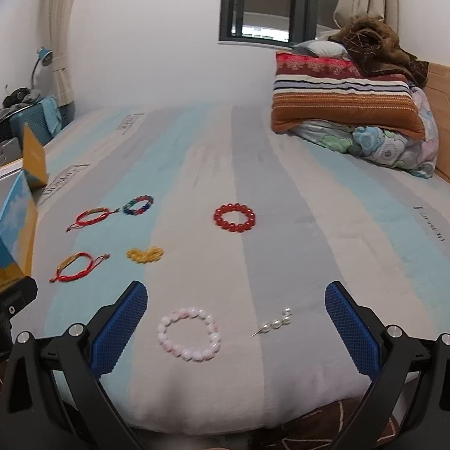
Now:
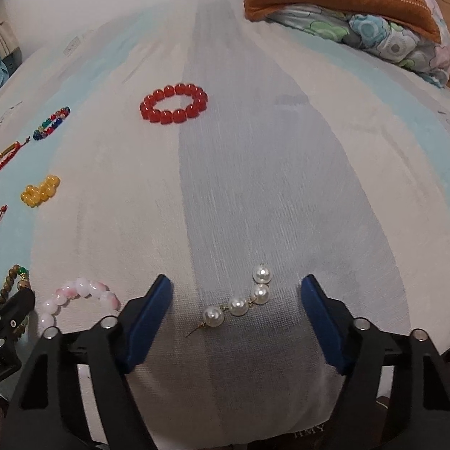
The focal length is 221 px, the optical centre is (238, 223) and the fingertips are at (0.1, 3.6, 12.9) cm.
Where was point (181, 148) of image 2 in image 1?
[244, 248]
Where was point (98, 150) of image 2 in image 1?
[189, 238]
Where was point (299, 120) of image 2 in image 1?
[308, 234]
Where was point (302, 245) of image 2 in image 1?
[308, 298]
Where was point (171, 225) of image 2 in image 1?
[242, 286]
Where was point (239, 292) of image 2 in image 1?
[276, 317]
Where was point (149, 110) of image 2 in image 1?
[221, 220]
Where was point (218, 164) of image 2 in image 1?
[264, 259]
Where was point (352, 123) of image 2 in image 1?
[341, 232]
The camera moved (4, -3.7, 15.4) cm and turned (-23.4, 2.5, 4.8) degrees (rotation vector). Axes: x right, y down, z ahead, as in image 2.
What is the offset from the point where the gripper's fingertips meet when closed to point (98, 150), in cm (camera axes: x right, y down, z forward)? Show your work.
Same point in image 1: (189, 238)
Lens distortion: too large to triangulate
Estimated depth ≈ 17.7 cm
Right of the camera ≈ -13.8 cm
Down from the camera ≈ -7.2 cm
From the fingertips = (right, down, depth) − fingertips = (-13.8, -7.2, 17.7) − (0.1, 3.6, 12.9) = (-13.9, -10.8, 4.8) cm
Is that point where the fingertips would close? no
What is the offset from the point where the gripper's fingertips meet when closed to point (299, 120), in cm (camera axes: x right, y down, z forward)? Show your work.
Same point in image 1: (308, 234)
Lens distortion: too large to triangulate
Estimated depth ≈ 20.4 cm
Right of the camera ≈ 6.2 cm
Down from the camera ≈ -10.5 cm
From the fingertips = (right, down, depth) − fingertips = (6.2, -10.5, 20.4) − (0.1, 3.6, 12.9) = (6.1, -14.1, 7.5) cm
Is that point where the fingertips would close? no
